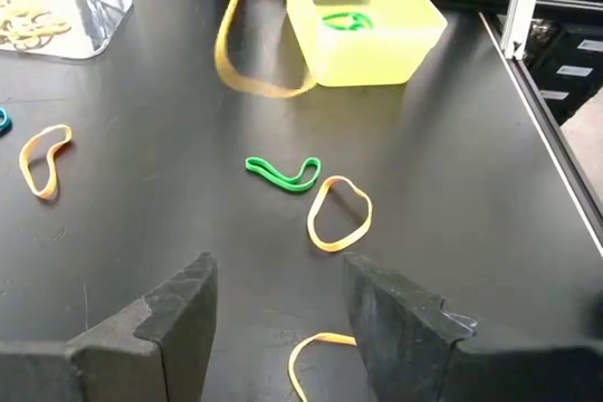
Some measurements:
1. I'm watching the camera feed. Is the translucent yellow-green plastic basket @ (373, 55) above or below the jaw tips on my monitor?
above
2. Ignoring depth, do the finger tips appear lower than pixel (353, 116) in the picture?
yes
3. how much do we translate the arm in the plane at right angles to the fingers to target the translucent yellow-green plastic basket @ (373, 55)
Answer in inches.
right: 4.3; up: 2.8
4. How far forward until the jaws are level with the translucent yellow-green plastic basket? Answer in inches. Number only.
11.1
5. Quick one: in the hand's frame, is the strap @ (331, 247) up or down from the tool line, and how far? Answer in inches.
down: 2.6
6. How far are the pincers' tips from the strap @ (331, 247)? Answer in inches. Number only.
6.5
